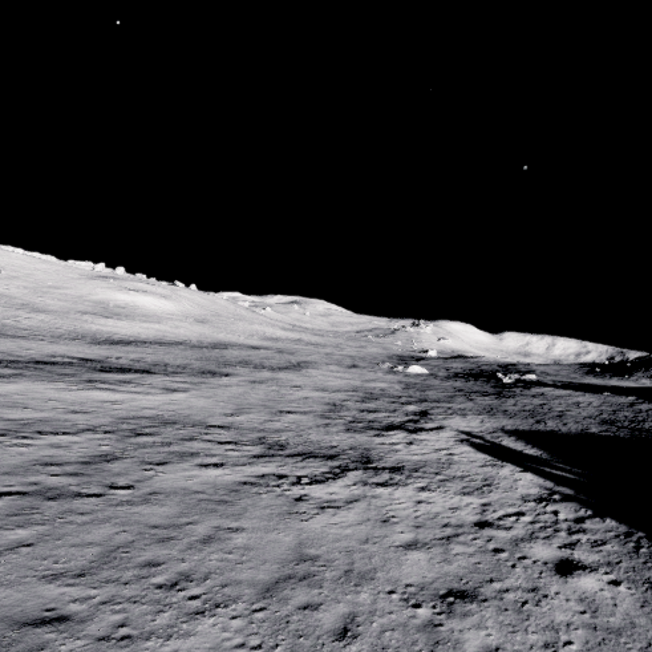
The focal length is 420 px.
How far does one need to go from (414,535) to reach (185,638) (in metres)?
7.96

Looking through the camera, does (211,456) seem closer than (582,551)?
No

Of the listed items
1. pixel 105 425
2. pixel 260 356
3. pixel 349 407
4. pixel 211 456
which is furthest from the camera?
pixel 260 356

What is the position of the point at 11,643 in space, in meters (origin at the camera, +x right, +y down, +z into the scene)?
(-5.70, 5.83, 8.12)

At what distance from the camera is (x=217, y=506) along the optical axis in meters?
14.3

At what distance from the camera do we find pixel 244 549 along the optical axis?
12.0 m

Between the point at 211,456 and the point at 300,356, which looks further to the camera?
the point at 300,356

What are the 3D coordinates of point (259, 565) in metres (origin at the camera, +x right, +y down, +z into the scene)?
(-1.73, 6.42, 11.36)

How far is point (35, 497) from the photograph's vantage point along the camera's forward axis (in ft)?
44.2

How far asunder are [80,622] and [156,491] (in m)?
6.11

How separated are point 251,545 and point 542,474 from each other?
1686 centimetres

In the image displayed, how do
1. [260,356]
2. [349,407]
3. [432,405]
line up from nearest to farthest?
[349,407] < [432,405] < [260,356]

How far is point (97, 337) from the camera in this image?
51671 mm

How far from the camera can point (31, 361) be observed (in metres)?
33.0

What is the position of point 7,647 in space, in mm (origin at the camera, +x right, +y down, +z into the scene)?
(-5699, 5827, 8026)

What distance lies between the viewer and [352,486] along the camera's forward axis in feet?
57.5

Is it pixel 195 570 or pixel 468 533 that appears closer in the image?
pixel 195 570

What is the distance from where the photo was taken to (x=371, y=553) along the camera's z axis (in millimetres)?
12585

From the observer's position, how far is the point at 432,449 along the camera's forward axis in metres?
24.7

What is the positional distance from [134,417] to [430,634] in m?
18.4

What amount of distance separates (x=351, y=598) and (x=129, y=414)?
55.7 feet

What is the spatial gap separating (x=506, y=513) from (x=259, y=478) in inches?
397

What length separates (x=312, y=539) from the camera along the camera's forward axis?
1295cm
